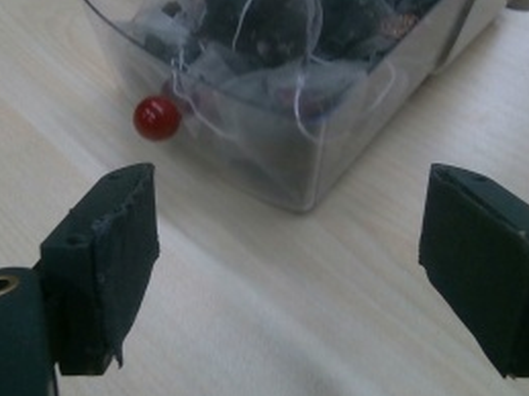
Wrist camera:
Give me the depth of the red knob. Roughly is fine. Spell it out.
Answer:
sixteen centimetres
